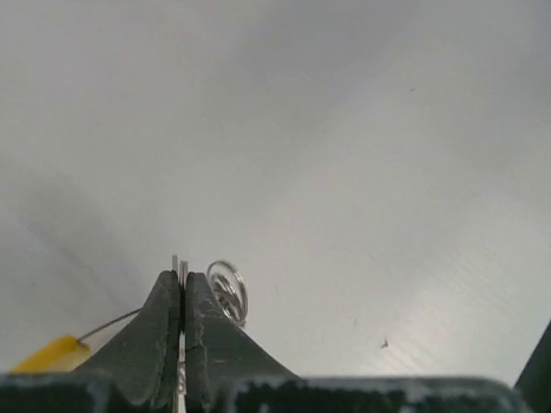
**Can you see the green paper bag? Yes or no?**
no

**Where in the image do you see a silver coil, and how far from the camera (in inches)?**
228,288, 10 in

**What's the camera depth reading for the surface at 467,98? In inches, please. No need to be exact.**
about 13 in

